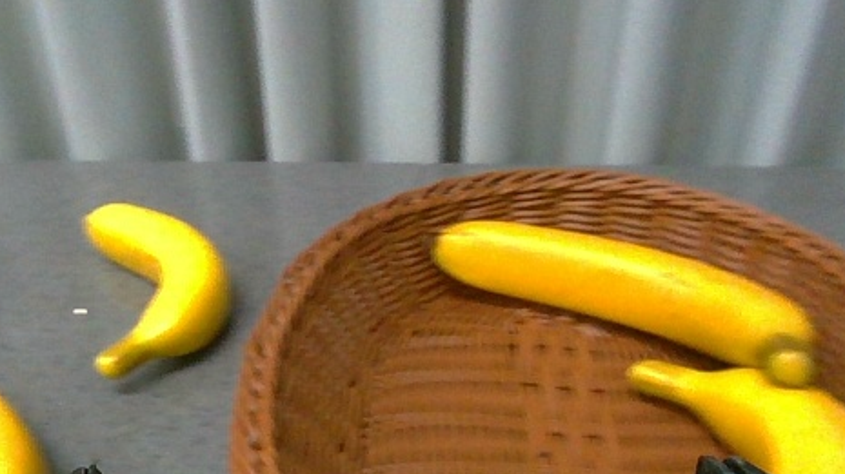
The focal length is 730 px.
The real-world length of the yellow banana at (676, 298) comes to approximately 17 centimeters.
